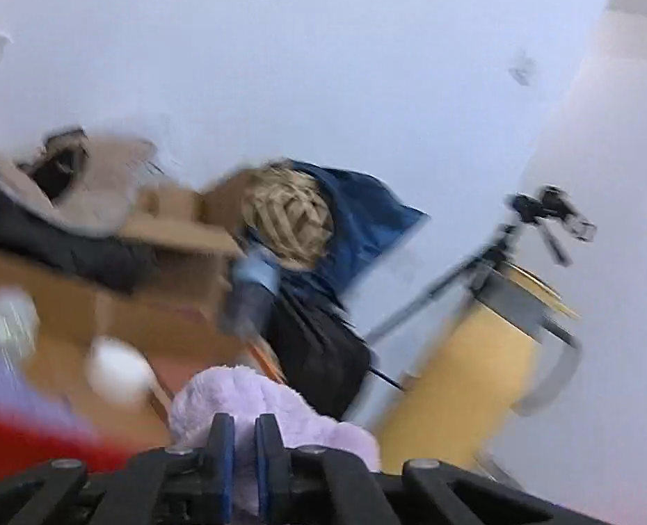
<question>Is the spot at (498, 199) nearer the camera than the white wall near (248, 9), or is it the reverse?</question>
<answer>white wall near (248, 9)</answer>
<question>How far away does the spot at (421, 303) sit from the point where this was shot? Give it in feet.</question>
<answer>4</answer>
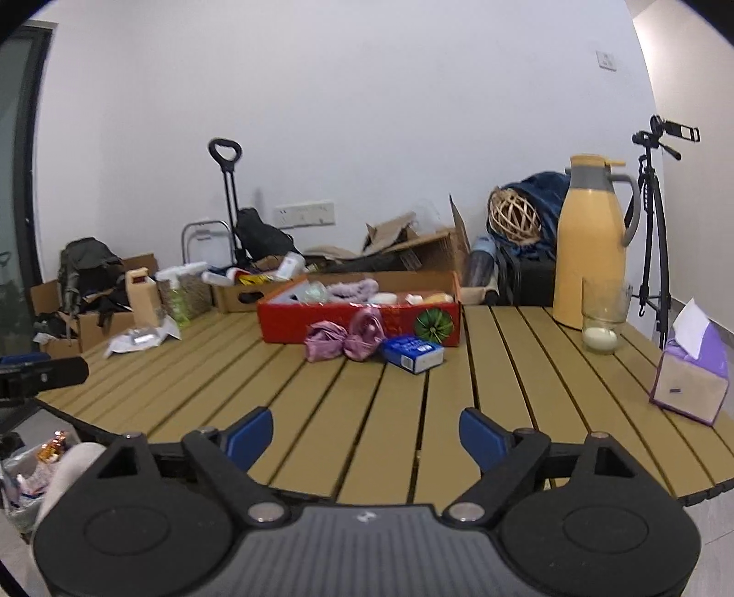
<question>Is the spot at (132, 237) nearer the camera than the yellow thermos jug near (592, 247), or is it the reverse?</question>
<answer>yellow thermos jug near (592, 247)</answer>
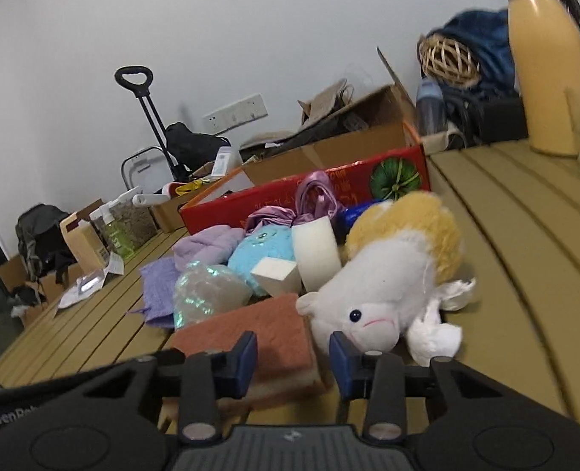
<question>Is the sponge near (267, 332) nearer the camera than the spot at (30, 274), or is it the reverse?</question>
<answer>sponge near (267, 332)</answer>
